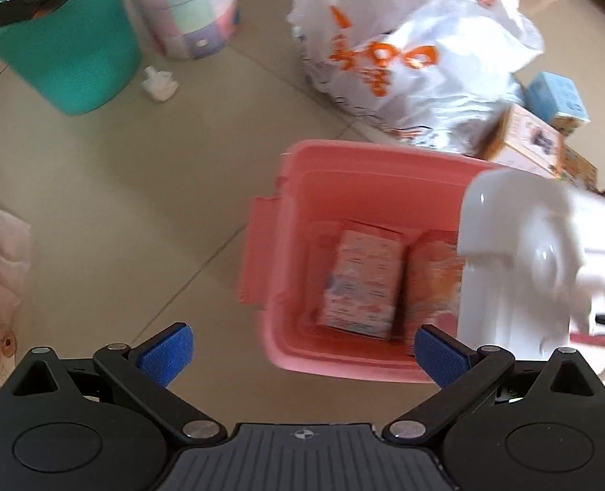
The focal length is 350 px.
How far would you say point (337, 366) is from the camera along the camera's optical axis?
0.803 ft

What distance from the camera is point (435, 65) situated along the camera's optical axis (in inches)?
12.99

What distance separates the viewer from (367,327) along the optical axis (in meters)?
0.33

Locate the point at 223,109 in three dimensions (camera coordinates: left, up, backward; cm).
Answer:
(11.5, 19.9, -48.0)

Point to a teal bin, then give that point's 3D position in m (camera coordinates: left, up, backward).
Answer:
(70, 44), at (0.319, 0.276, -0.347)

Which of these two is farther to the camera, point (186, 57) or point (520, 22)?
point (186, 57)

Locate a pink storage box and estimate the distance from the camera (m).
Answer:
[283, 266], 0.271 m

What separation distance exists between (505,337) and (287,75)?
1.553ft

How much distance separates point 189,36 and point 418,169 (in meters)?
0.41

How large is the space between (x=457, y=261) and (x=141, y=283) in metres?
0.37

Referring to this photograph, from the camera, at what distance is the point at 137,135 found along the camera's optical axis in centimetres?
47.3

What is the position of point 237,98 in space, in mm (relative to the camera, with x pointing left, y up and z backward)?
(97, 217, -484)

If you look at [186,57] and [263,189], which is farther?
[186,57]

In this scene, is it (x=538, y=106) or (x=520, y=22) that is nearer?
(x=520, y=22)

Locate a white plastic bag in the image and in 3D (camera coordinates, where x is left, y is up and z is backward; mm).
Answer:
(416,44), at (-116, 206, -305)

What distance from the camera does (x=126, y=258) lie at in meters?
0.43

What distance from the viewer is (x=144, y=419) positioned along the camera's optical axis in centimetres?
6.2

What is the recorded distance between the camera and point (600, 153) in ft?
1.54

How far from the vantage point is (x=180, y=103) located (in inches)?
19.08

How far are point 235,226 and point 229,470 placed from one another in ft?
1.31
